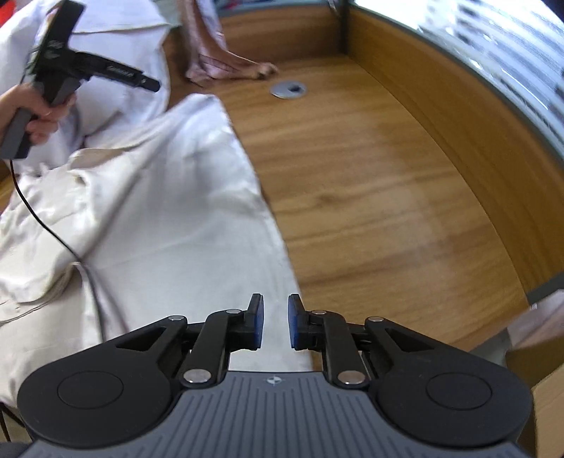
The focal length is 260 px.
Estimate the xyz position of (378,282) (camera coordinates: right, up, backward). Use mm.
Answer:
(99, -45, -236)

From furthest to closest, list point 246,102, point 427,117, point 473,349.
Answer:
point 246,102, point 427,117, point 473,349

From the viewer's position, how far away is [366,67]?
449 millimetres

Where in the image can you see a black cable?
(44, 226)

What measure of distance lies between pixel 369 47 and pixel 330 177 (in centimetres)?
34.5

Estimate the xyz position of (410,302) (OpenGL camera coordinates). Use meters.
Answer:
(0.129, -0.064, -0.221)

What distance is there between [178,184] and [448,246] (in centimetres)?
33.8

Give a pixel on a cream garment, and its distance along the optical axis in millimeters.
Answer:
[158, 211], 308 millimeters

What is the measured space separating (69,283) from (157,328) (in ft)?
0.97

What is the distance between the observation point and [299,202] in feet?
0.97

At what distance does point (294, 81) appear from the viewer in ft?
1.46

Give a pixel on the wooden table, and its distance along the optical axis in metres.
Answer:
(369, 197), 0.288 metres

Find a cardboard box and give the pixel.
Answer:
[543,387]

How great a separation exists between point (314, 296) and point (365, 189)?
0.469ft

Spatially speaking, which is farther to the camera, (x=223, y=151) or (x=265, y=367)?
(x=223, y=151)

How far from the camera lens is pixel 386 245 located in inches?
10.03

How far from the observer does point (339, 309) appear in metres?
0.23

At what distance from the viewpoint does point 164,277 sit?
26.0cm

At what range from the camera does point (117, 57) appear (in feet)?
1.17

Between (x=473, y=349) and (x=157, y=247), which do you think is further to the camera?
(x=157, y=247)

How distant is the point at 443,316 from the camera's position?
208 mm
